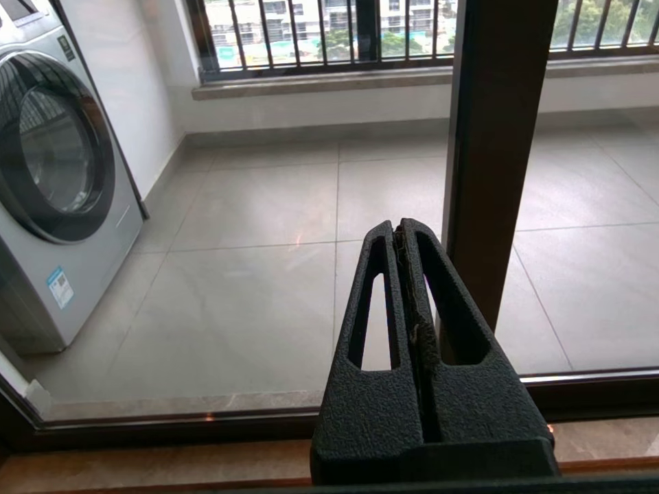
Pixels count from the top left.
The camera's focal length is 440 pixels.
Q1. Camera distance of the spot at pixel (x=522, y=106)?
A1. 0.465 m

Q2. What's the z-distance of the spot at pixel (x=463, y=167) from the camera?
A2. 0.503 m

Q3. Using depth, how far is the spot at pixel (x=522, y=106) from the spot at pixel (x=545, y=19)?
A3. 0.085 m

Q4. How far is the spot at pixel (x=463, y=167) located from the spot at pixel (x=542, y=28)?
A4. 0.160 m

